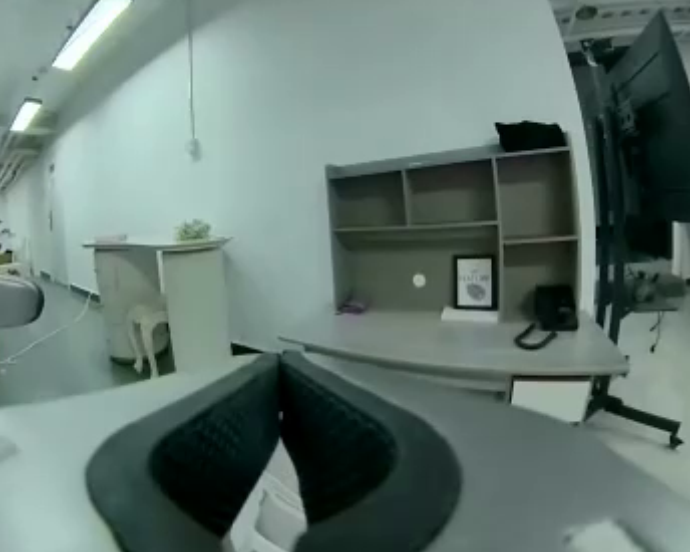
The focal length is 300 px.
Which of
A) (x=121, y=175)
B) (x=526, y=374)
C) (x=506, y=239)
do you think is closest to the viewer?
(x=526, y=374)

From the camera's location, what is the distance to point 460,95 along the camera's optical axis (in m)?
1.022

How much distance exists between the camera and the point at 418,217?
1.193 m

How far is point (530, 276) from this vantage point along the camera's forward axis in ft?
3.548

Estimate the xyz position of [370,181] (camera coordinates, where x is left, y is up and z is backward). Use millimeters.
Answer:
(-112, 383, -1228)

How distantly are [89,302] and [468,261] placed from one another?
11.644ft

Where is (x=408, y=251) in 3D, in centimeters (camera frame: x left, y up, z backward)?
(-25.5, 9.2, -124.5)

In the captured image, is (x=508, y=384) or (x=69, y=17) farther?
(x=69, y=17)

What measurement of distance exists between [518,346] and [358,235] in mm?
727

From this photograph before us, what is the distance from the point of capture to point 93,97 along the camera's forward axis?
2150 mm

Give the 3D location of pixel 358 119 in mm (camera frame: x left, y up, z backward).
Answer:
(-76, 658, -1194)

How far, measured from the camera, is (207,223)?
1559 mm

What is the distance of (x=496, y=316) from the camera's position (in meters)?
1.091

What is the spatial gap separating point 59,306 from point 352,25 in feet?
12.184

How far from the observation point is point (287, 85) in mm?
1276

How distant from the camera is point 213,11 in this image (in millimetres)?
1345

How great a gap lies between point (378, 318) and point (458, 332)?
303mm

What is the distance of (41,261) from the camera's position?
147.12 inches

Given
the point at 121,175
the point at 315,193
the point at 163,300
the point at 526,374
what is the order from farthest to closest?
1. the point at 121,175
2. the point at 163,300
3. the point at 315,193
4. the point at 526,374

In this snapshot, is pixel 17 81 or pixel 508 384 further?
pixel 17 81

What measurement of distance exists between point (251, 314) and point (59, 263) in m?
3.841

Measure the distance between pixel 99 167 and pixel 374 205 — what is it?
2.802 metres

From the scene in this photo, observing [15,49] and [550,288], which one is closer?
[550,288]
